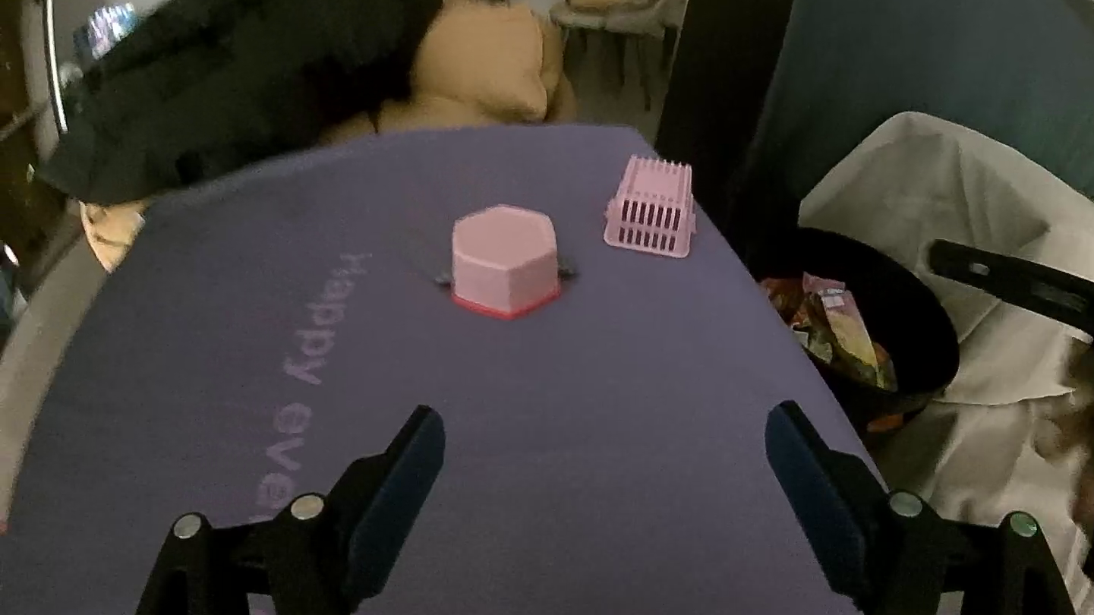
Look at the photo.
is the pink hexagonal box thinner than 4 cm across
Return a boolean. false
Which of these is closer to the viewer: the black trash bin or the purple table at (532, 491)? the purple table
farther from camera: the black garment or the pink slatted basket? the black garment
Which is closer: the pink hexagonal box, the white-covered seat? the pink hexagonal box
To pick up the pink slatted basket, how wide is it across? No need to be exact. 6 cm
